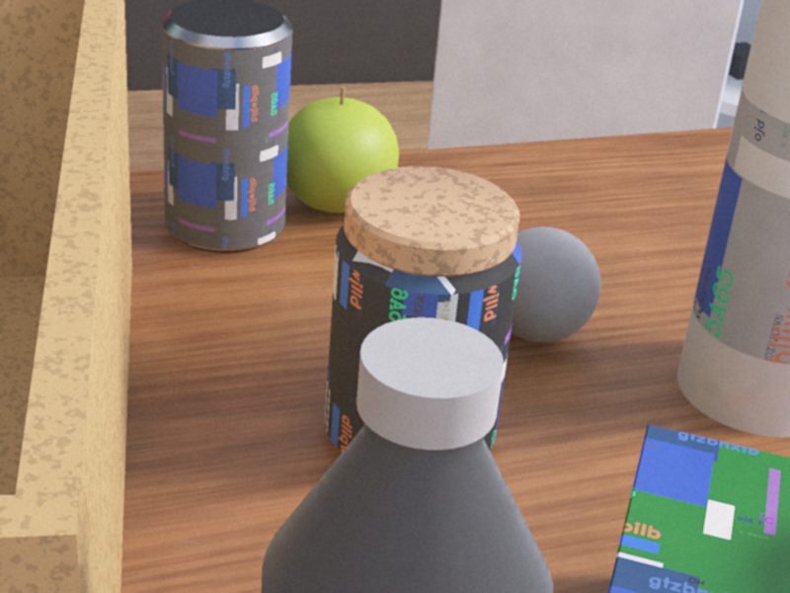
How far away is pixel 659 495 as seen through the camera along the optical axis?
1.477 ft

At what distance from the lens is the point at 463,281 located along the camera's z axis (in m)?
0.514

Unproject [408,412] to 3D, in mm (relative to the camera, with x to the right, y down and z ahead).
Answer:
(3, 23, 269)

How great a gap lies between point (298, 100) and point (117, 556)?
2844 mm

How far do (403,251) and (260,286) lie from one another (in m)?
0.198

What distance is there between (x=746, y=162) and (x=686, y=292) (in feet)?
0.536

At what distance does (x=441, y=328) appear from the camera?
0.288 metres

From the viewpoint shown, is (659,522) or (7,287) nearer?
(659,522)

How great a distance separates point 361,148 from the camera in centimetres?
72.9

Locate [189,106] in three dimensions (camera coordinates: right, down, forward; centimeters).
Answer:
(-10.4, -9.6, 67.3)

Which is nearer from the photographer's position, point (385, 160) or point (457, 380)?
point (457, 380)

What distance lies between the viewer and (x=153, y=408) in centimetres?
59.4

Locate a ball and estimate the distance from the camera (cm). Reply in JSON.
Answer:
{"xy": [554, 286], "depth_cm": 63.0}

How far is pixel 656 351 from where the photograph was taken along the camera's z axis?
0.667 metres

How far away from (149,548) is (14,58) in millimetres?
243

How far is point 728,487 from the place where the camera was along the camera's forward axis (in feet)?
1.499

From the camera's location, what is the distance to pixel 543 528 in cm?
54.5

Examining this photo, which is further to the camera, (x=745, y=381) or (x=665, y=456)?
(x=745, y=381)
